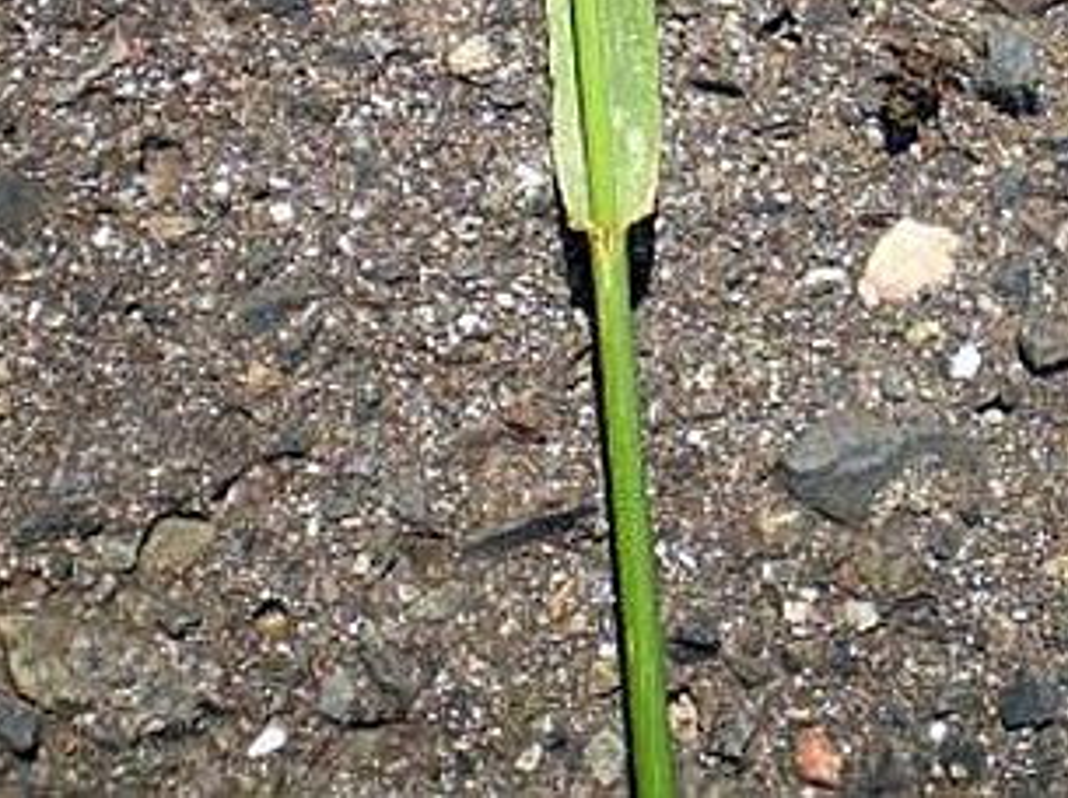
(1) Planning a pinch grasp: is the dark gray stone at [852, 463] narrower than the 2 cm finger gap?
[A] No
[B] Yes
Solution: B
(2) What's the distance from my viewpoint to the pebble at [103, 673]?
[A] 38.7 cm
[B] 25.2 cm
Solution: A
